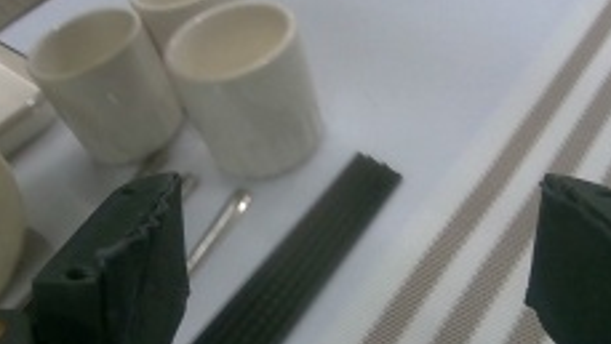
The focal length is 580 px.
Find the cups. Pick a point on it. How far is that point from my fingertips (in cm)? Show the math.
Where the fingertips would meet: at (352, 205), depth ≈ 11.2 cm
Cups: at (241, 84), depth ≈ 25.2 cm
Ahead = object depth - fingertip depth = 25.2 - 11.2 = 14.0 cm
Right of the fingertips ≈ -3.7 cm
Down from the fingertips ≈ -4.4 cm
Distance = √(ahead² + right² + down²) = √(14.0² + (-3.7)² + (-4.4)²) = 15.1 cm
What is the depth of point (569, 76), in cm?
30.0
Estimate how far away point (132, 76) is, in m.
0.30
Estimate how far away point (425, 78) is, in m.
0.32
